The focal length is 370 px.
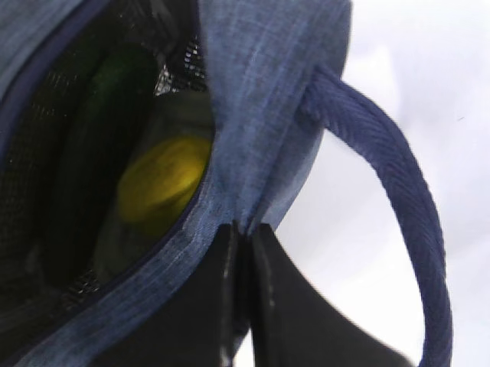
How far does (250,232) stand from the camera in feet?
0.364

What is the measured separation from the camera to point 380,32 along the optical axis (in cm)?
31.4

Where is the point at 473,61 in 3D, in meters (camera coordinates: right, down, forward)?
(0.181, -0.087, 0.303)

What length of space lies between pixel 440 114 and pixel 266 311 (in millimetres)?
283

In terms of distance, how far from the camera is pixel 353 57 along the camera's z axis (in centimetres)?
31.4

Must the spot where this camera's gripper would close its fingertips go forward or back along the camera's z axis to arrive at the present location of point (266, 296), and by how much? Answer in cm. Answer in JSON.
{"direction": "back", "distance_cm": 4.3}

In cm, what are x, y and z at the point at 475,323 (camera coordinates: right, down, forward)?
(17.1, 11.5, 28.3)

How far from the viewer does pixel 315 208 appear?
0.305 meters

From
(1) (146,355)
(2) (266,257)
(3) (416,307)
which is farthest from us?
(3) (416,307)

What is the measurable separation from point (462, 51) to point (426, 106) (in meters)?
0.054

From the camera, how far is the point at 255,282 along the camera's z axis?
0.092 m

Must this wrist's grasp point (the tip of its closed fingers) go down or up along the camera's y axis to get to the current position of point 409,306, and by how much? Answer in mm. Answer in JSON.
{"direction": "down", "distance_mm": 80}

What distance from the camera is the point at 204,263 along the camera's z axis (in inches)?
3.59

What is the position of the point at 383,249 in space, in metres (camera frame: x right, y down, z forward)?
(0.108, 0.063, 0.296)

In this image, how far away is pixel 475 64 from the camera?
0.993 ft

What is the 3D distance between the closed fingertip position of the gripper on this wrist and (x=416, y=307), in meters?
0.229

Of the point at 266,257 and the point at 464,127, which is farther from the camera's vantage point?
the point at 464,127

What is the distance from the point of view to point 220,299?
76 mm

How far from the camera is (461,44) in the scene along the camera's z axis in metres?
0.305

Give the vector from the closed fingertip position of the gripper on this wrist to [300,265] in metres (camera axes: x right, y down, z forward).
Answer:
(0.044, 0.052, 0.181)

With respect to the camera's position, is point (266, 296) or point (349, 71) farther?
point (349, 71)

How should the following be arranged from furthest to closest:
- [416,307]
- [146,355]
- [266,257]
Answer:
[416,307] → [266,257] → [146,355]

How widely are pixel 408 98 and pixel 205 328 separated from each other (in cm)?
29.0

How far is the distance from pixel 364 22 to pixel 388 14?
1.9 cm

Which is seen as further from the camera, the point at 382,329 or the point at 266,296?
the point at 382,329

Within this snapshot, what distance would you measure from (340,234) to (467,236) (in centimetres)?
9.5

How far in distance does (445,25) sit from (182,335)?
33.3 cm
